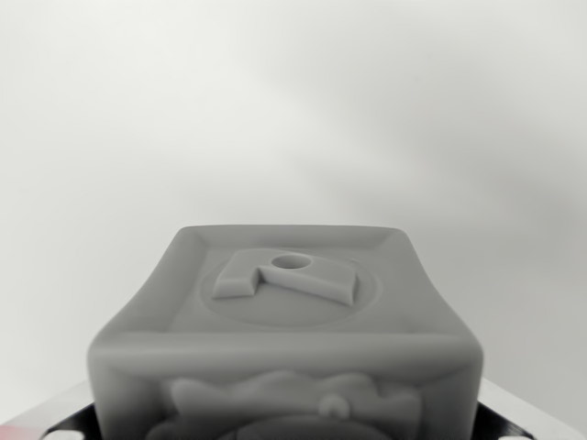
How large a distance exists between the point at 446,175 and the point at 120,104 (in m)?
0.162

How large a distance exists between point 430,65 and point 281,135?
0.253 ft

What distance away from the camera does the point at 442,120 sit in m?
0.225

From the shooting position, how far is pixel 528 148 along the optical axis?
9.02 inches

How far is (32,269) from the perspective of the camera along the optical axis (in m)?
0.246

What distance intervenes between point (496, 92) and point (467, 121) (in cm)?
1.8

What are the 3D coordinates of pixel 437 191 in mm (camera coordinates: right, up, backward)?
(69, 15, -235)

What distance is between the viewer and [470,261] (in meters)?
0.246

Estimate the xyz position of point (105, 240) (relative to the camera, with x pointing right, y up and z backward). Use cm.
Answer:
(-10.1, -1.0, -24.2)

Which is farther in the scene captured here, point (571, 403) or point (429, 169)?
point (571, 403)

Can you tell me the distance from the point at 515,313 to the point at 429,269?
0.055 metres

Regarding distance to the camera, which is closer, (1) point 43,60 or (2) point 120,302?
(1) point 43,60

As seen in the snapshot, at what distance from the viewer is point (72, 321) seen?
25.5 centimetres

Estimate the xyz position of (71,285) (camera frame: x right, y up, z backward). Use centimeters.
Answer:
(-12.2, -3.4, -24.9)

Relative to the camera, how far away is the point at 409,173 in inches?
9.15

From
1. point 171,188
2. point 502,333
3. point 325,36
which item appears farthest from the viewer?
point 502,333

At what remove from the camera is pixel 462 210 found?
0.238m

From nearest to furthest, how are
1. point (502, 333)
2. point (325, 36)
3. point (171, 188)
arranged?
1. point (325, 36)
2. point (171, 188)
3. point (502, 333)

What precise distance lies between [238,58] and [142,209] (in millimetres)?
89

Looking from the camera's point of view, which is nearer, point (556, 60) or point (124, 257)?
point (556, 60)

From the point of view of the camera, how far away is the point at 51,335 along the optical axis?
0.845 ft

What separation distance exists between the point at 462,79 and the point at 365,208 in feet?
0.250

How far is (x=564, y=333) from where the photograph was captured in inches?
10.17
